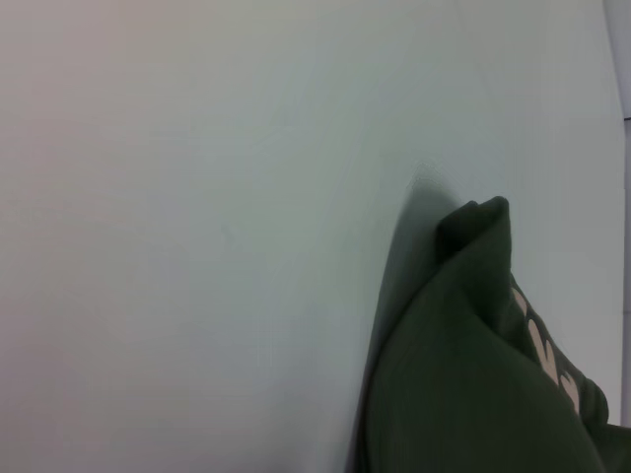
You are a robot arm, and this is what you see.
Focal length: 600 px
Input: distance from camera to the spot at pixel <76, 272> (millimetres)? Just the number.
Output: 125
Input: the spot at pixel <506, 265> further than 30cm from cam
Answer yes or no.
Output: No
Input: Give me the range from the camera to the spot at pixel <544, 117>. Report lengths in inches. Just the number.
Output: 21.1
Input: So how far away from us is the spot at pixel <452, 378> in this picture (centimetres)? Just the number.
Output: 24.7
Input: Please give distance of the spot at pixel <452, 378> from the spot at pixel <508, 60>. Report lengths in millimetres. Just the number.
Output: 282
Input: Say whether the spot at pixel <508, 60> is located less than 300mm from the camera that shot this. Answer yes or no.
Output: No
